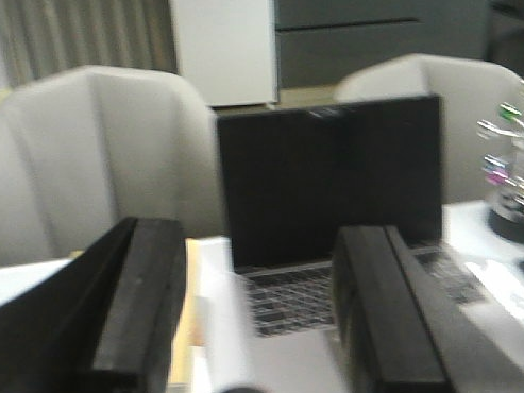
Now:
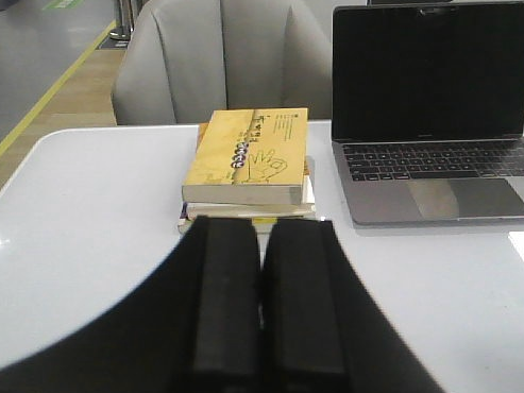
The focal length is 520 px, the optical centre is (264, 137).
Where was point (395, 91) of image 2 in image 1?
[299, 207]
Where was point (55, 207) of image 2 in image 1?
out of view
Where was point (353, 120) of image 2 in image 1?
[252, 244]
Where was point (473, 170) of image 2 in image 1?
hidden
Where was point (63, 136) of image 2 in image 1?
out of view
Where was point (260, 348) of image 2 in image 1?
on the gripper
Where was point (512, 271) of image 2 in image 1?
out of view
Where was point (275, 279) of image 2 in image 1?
on the gripper
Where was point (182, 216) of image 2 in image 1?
out of view
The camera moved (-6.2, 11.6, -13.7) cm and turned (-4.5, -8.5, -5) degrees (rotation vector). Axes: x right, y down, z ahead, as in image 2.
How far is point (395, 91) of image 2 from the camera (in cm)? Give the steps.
In image 1: (299, 207)
Lens distortion: small
Corrected for the turn = (299, 207) rotated by (4.5, 8.5, 5) degrees = (373, 173)
Parallax in y = 173 - 91 = 82 px
Pixels from centre = 173 - 137 = 36 px
Depth = (focal length · move down - pixels from centre · move ahead) / parallax = (520 · 11.6 - 36 · (-13.7)) / 82 = (6032 - (-493.2)) / 82 = 6525.2 / 82 = 79.6 cm
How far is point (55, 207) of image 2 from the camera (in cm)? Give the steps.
In image 1: out of view, so can't triangulate
Depth by eye ≈ 69.5 cm
